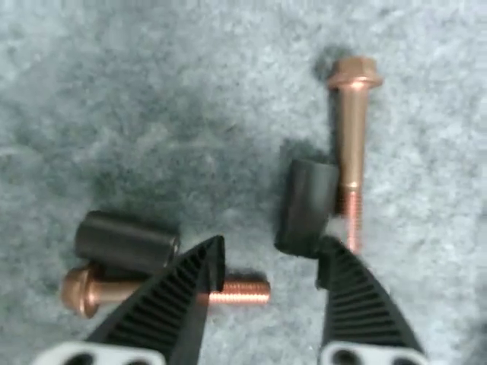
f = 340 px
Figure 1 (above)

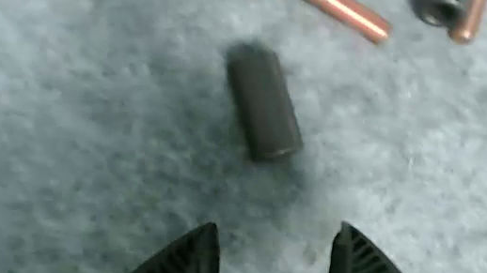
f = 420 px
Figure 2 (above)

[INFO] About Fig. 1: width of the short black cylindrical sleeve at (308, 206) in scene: 0.7in
